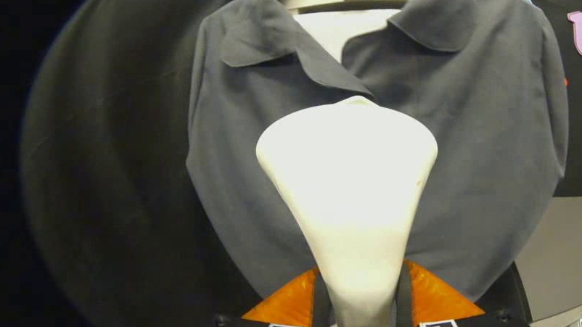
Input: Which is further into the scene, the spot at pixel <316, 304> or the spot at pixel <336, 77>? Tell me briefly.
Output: The farther one is the spot at pixel <336, 77>.
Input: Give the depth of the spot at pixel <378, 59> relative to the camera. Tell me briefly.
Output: About 19.3cm.
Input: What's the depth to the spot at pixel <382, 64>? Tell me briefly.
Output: The camera is 19.2cm from the spot at pixel <382, 64>.
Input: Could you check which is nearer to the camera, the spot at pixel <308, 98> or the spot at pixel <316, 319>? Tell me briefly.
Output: That would be the spot at pixel <316, 319>.
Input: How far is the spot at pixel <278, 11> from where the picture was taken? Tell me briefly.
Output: It's about 20.7cm away.
